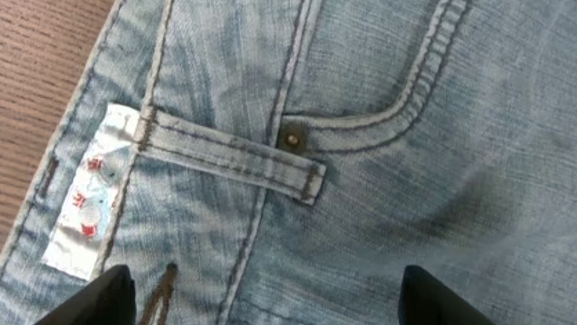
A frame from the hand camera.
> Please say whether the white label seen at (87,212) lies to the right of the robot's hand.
No.
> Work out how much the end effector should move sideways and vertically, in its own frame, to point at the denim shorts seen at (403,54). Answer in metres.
Go 0.046 m right and 0.028 m up.
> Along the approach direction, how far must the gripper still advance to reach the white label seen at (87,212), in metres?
Estimated 0.043 m.
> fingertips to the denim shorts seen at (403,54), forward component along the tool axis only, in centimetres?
Around 7.9 cm to go.
